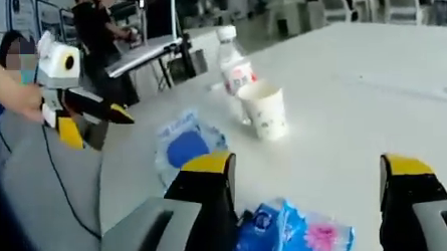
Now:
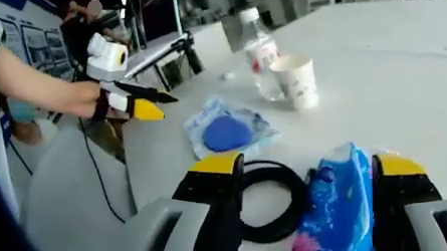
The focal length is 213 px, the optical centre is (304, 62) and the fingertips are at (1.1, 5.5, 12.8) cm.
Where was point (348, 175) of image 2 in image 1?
[275, 230]
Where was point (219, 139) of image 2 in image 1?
[181, 156]
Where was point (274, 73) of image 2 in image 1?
[240, 99]
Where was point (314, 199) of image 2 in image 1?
[242, 245]
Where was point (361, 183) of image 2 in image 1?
[280, 244]
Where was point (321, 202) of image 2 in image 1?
[248, 249]
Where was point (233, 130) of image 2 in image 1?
[195, 149]
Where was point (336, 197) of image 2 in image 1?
[260, 247]
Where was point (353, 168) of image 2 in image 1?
[278, 227]
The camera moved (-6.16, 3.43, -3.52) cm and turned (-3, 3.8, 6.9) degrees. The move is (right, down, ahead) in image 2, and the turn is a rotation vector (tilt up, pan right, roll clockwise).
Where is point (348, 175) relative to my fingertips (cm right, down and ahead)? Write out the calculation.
Same point in image 1: (275, 230)
Lens distortion: too large to triangulate
Depth ≈ 19.5 cm
Right of the camera ≈ 4.5 cm
Down from the camera ≈ 11.7 cm
Offset = (right, down, depth) - fingertips = (4.5, 11.7, 19.5) - (1.1, 5.5, 12.8) = (3.4, 6.2, 6.7) cm
Is that point where the fingertips would close? no
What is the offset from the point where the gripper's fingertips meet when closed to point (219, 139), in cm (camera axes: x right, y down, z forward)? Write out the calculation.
Same point in image 1: (181, 156)
Lens distortion: too large to triangulate
Depth ≈ 30.8 cm
Right of the camera ≈ -13.7 cm
Down from the camera ≈ 12.4 cm
Offset = (right, down, depth) - fingertips = (-13.7, 12.4, 30.8) - (1.1, 5.5, 12.8) = (-14.8, 6.9, 18.0) cm
Is that point where the fingertips would close? no
